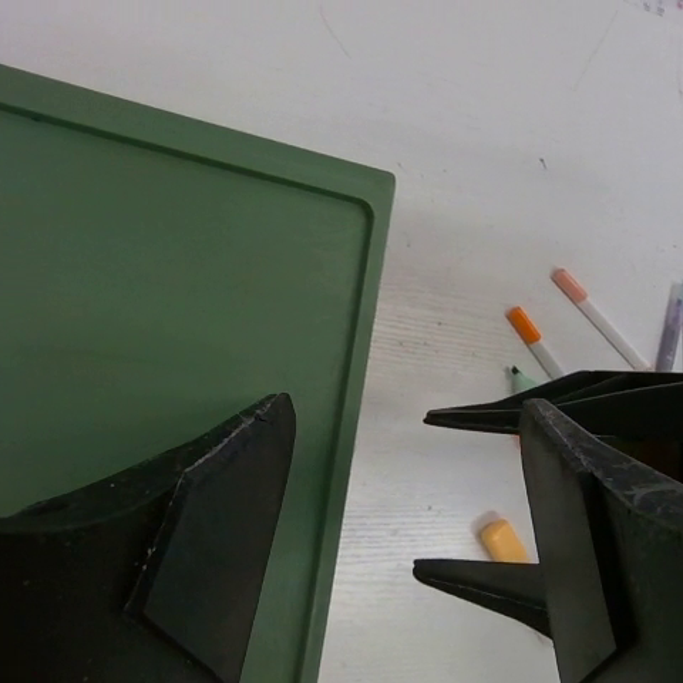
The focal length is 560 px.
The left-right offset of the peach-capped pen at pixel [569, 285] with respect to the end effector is 123mm to the right.
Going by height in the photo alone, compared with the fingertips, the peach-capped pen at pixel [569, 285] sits higher.
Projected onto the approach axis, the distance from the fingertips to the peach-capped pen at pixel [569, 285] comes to 250mm.
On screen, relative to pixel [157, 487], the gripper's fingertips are higher.
